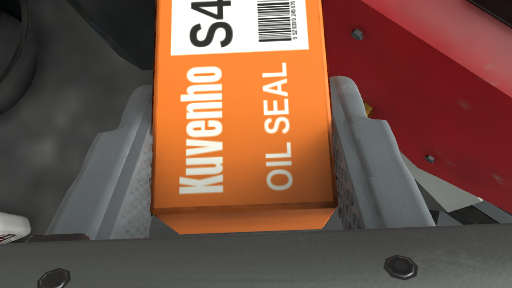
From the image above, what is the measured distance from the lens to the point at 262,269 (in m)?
0.072

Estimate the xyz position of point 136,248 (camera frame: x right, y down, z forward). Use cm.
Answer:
(-1.9, 1.6, 7.7)

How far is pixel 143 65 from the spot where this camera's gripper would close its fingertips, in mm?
528

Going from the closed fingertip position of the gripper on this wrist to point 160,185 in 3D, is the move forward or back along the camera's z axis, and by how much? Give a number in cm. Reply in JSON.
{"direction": "back", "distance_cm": 3.4}

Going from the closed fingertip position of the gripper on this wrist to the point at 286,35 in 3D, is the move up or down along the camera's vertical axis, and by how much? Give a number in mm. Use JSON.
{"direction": "up", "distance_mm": 19}

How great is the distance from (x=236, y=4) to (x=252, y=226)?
0.068 m

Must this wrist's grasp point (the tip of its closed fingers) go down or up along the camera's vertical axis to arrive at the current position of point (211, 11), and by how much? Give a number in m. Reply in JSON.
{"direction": "up", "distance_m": 0.027}

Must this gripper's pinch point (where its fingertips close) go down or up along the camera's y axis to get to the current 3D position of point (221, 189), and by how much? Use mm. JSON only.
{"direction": "down", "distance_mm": 24}

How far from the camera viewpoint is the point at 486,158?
39.6 centimetres

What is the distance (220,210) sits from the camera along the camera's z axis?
0.128 m

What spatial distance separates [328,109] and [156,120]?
48 millimetres

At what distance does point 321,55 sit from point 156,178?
0.189 ft

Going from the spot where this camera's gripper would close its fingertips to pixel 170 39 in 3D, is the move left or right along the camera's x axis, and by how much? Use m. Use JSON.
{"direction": "left", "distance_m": 0.021}

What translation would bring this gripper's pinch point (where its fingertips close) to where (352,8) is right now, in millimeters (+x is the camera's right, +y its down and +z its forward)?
(70, -81, 175)

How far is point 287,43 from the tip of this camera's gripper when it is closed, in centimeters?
3.1

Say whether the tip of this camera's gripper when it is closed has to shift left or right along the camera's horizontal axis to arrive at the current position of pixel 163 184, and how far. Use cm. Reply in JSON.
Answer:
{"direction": "left", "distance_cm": 2.1}

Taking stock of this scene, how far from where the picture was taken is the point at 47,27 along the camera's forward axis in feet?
3.465

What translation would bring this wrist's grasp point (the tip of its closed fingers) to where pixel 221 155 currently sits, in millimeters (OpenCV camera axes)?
(-6, 15, -32)

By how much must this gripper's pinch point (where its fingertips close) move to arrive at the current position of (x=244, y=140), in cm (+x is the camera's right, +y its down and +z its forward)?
(0.1, 1.1, -3.1)

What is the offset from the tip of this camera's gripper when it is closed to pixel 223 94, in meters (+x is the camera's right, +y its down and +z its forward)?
(-0.005, -0.002, -0.027)
